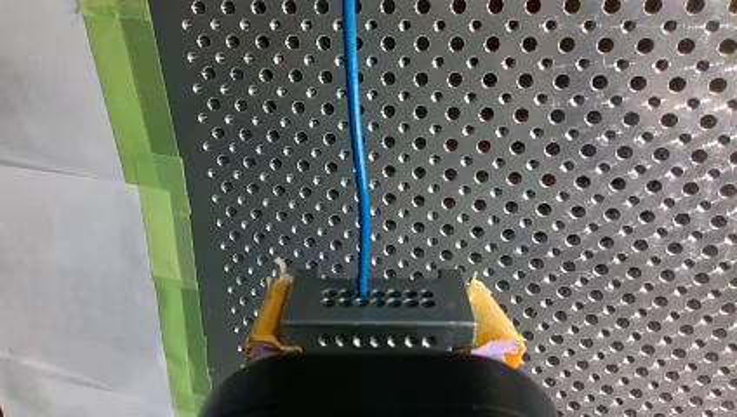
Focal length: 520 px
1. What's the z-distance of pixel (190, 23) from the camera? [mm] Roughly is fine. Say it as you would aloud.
three hundred thirty-three millimetres
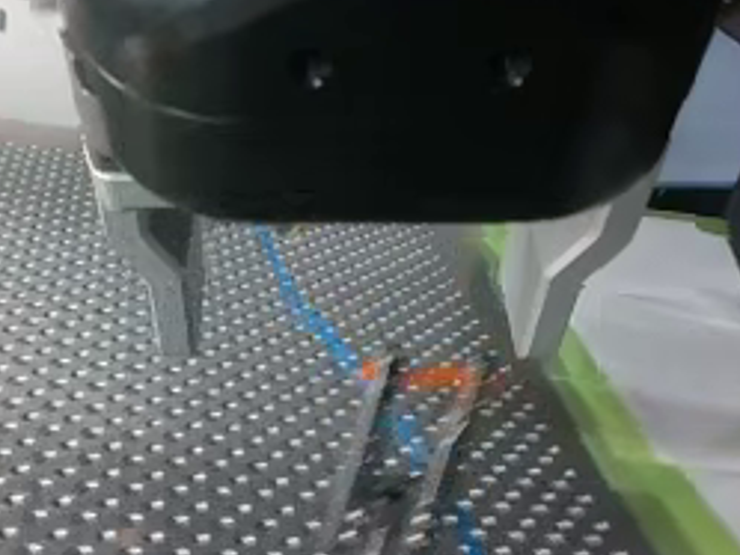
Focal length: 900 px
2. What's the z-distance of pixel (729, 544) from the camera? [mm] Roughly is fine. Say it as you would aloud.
four hundred seventy millimetres
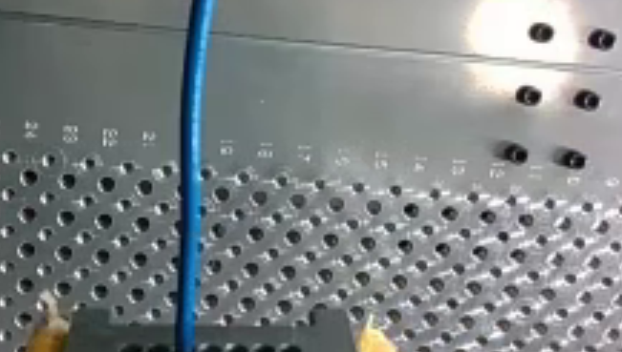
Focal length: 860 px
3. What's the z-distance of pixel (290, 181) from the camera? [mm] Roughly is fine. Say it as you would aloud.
four hundred forty-nine millimetres
